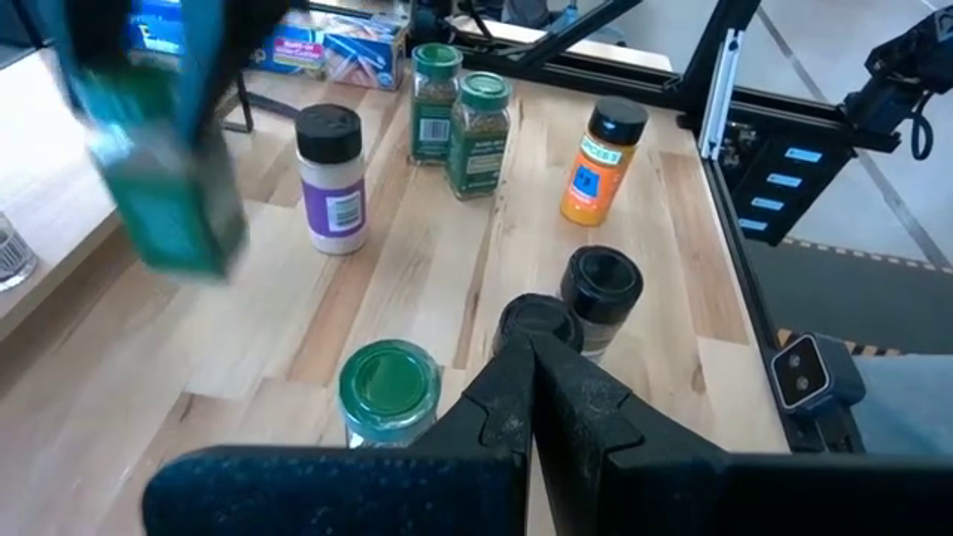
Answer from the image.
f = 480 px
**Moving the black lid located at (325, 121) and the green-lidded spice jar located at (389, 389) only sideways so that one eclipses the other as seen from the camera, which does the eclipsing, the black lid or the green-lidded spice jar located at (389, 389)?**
The green-lidded spice jar

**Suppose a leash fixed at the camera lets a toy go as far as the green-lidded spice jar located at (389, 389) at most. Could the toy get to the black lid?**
No

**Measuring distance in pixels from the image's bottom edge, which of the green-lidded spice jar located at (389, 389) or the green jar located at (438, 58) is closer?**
The green-lidded spice jar

